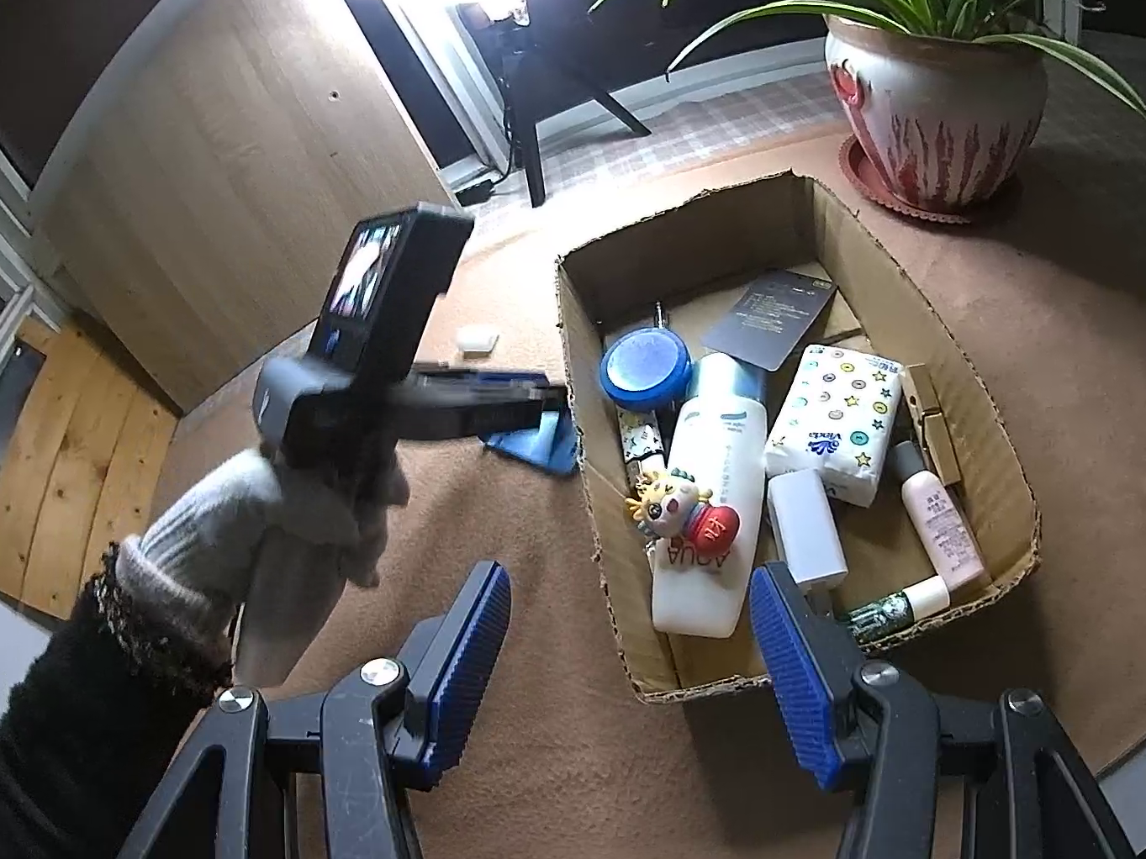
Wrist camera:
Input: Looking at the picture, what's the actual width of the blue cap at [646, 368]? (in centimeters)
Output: About 4.8 centimeters.
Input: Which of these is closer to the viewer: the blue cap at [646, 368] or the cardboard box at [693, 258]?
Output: The blue cap.
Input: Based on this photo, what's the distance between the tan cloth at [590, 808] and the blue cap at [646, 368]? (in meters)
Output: About 0.224 meters.
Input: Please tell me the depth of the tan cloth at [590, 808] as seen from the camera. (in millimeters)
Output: About 201 millimeters.
